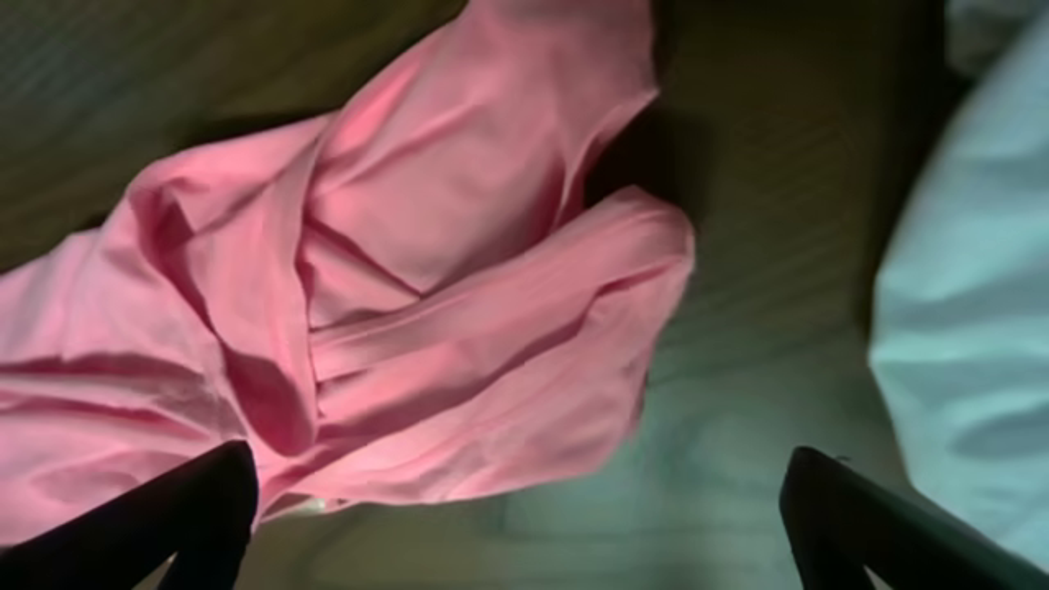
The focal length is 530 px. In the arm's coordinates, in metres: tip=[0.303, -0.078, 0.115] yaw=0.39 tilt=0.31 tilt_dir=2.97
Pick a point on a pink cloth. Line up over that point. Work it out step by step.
Pink cloth: pixel (351, 295)
Going straight down, the gripper lands at: (590, 330)
Offset right in the image ~ -0.110 m
Offset up in the image ~ -0.005 m, after correcting for the viewing angle (in raw pixels, the point is above the landing spot)
Image right, in the arm's axes = (cos(yaw), sin(yaw)) = (cos(0.39), sin(0.39)) = (0.925, 0.380)
Image up, in the arm's axes = (-sin(yaw), cos(yaw)) = (-0.380, 0.925)
Move = offset right * image right + offset up * image up = -0.110 * (0.925, 0.380) + (-0.005) * (-0.380, 0.925) = (-0.100, -0.046) m
Target = tip + move = (0.303, -0.078) + (-0.100, -0.046) = (0.203, -0.124) m
Distance to move = sqrt((-0.100)**2 + (-0.046)**2) = 0.110 m
Lined up before moving (within 0.02 m)? 0.110 >= 0.02, so no
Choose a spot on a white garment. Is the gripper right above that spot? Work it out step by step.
White garment: pixel (959, 353)
Going straight down, the gripper lands at: (590, 330)
Offset right in the image ~ 0.113 m
Offset up in the image ~ -0.001 m
Image right, in the arm's axes = (cos(yaw), sin(yaw)) = (cos(0.39), sin(0.39)) = (0.925, 0.380)
Image up, in the arm's axes = (-sin(yaw), cos(yaw)) = (-0.380, 0.925)
Move = offset right * image right + offset up * image up = 0.113 * (0.925, 0.380) + (-0.001) * (-0.380, 0.925) = (0.105, 0.042) m
Target = tip + move = (0.303, -0.078) + (0.105, 0.042) = (0.408, -0.036) m
Distance to move = sqrt(0.105**2 + 0.042**2) = 0.113 m
Lined up (within 0.02 m)? 0.113 >= 0.02, so no
